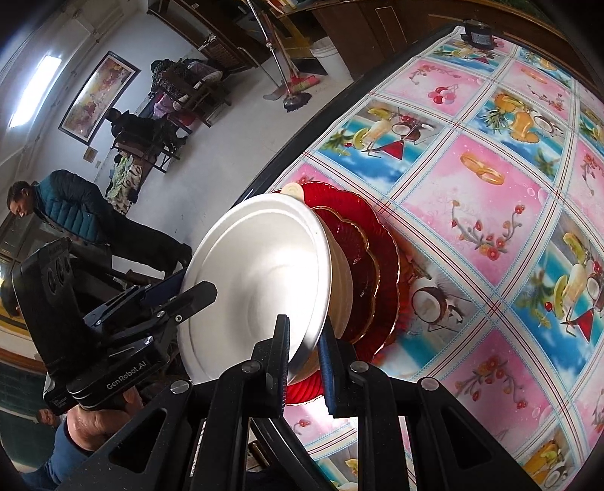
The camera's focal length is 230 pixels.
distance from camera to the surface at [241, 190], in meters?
1.620
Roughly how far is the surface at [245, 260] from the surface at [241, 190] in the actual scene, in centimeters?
155.6
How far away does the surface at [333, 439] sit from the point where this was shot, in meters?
0.171
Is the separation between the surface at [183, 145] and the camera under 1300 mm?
No
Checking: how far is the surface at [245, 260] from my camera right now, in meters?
0.201
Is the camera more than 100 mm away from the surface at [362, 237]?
Yes
